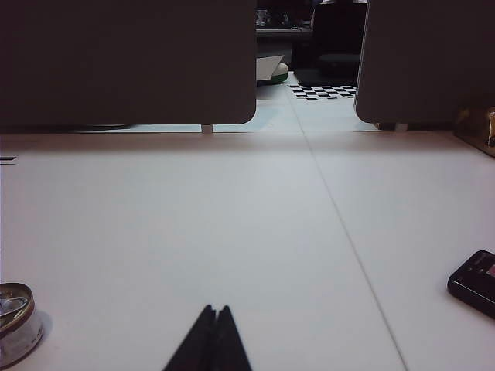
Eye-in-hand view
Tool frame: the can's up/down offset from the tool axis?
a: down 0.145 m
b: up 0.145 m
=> a: down 0.145 m
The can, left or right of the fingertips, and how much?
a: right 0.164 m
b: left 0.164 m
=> b: left 0.164 m
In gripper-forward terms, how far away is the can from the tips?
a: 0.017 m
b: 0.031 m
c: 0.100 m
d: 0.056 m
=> c: 0.100 m
